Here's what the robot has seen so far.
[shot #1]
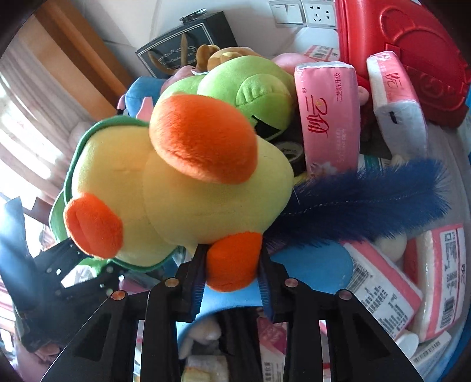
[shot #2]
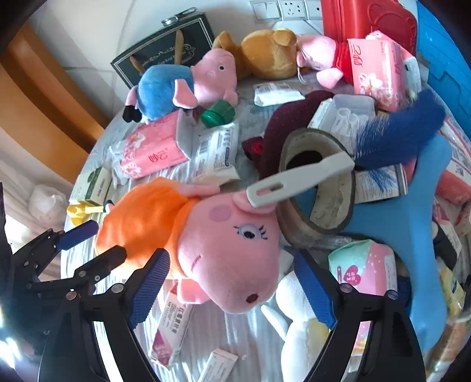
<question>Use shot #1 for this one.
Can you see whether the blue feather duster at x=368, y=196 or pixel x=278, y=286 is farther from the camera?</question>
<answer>the blue feather duster at x=368, y=196</answer>
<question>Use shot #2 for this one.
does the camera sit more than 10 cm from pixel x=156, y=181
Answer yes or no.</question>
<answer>yes</answer>
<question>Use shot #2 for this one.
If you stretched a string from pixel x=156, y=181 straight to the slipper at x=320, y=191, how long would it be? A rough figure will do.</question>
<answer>~16 cm</answer>
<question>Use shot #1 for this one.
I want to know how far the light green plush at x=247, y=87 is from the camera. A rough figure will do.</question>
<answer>~12 cm</answer>
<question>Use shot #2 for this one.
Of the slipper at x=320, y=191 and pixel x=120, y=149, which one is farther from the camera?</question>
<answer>pixel x=120, y=149</answer>
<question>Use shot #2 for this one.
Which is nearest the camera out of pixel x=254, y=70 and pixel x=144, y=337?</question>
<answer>pixel x=144, y=337</answer>
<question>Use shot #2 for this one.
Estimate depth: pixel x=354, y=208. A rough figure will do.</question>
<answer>~15 cm</answer>
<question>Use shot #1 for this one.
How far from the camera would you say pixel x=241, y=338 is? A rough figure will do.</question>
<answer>~14 cm</answer>
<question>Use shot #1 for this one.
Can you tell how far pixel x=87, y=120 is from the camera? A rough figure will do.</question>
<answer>~95 cm</answer>
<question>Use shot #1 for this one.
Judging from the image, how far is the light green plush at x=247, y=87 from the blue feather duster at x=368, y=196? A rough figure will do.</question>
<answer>~13 cm</answer>
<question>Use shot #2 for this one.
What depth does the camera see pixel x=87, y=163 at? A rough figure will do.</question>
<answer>~41 cm</answer>
